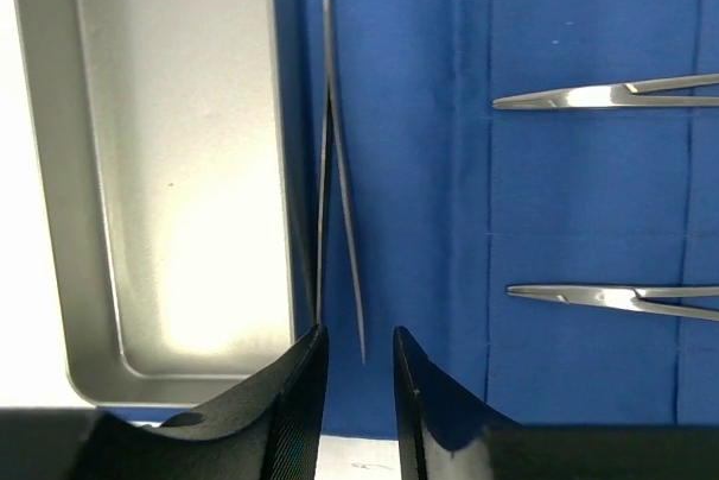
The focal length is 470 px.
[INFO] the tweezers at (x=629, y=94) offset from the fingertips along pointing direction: 0.07 metres
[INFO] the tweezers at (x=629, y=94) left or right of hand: Right
